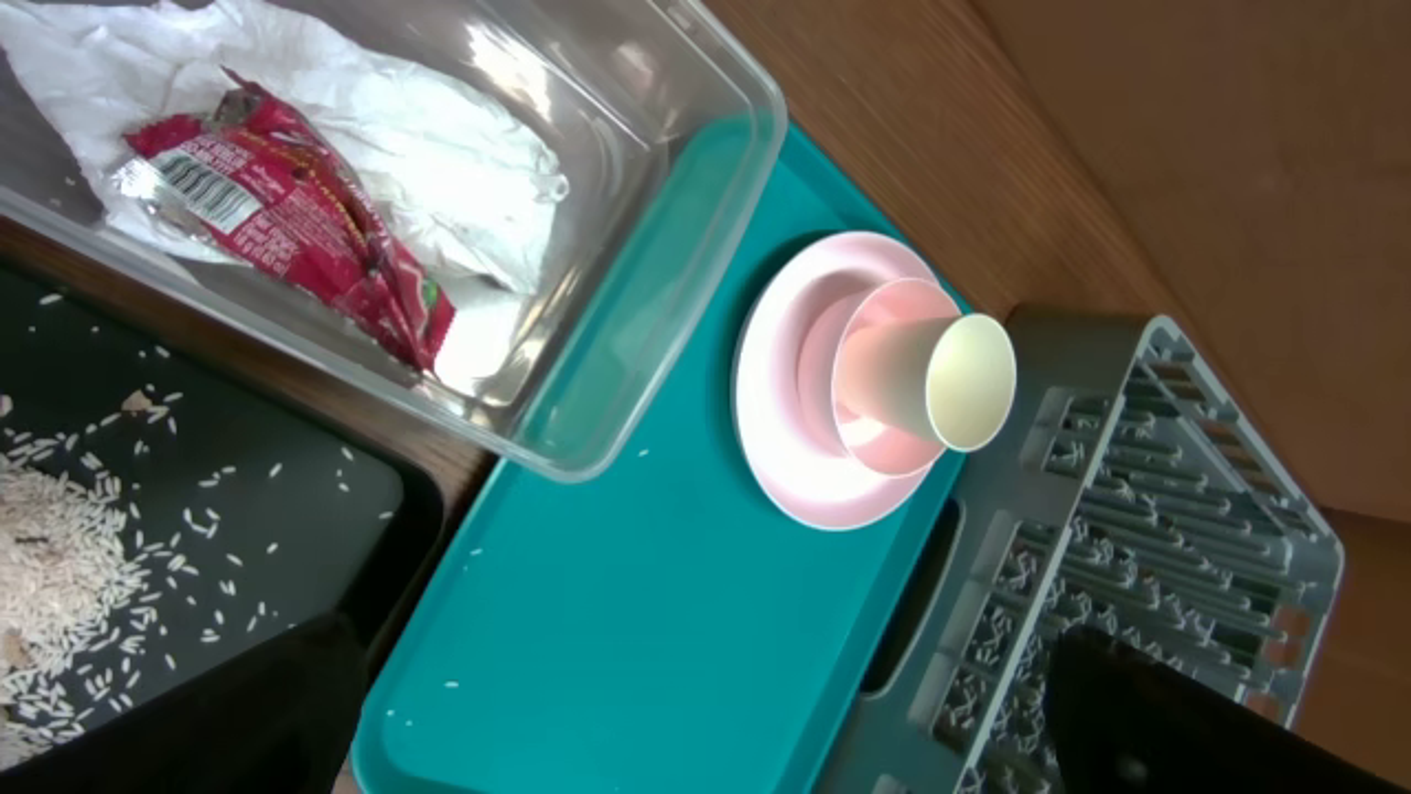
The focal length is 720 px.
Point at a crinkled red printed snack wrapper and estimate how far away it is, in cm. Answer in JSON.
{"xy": [237, 175], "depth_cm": 24.1}
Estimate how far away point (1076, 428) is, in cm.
47.8
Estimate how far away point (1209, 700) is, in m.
0.07
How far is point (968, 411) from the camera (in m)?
0.40
